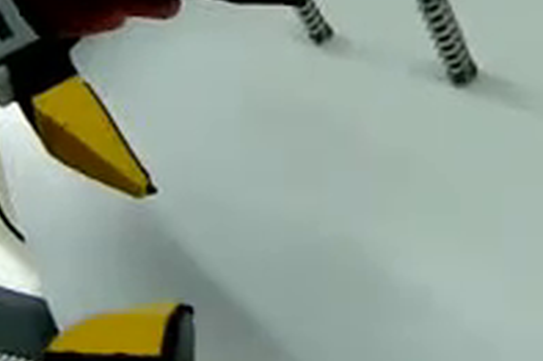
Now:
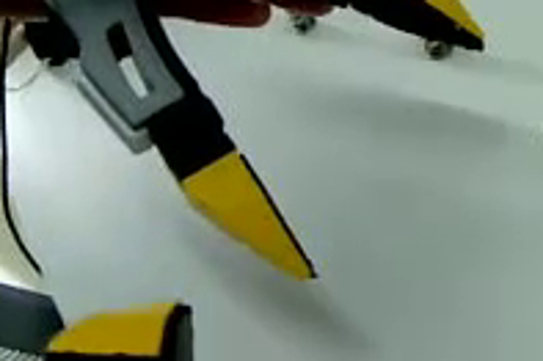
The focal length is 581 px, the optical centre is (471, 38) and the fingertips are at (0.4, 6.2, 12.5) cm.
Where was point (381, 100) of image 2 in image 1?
[402, 123]
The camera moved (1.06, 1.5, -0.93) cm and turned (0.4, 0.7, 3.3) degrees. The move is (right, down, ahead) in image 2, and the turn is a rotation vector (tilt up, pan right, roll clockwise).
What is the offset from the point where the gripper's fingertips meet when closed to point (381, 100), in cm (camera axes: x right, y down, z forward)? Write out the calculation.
Match in image 1: (402, 123)
Lens distortion: small
With the camera's turn undone = (402, 123) rotated by (-0.4, -0.7, -3.3) degrees = (400, 131)
Shift in y = 131 − 100 = 31 px
Pixels from centre = 131 − 38 = 93 px
Depth = (focal length × move down − pixels from centre × move ahead) / shift = (581 × 1.5 − 93 × (-0.93)) / 31 = (871.5 − (-86.49)) / 31 = 957.99 / 31 = 30.9 cm
Right of the camera = (x − centre x) × depth / focal length = (381 − 471) × 30.9 / 581 = -4.8 cm
Down from the camera = (y − centre y) × depth / focal length = (100 − 38) × 30.9 / 581 = 3.3 cm
Offset = (right, down, depth) − fingertips = (-4.8, 3.3, 30.9) − (0.4, 6.2, 12.5) = (-5.2, -2.9, 18.4) cm
Between the fingers? no
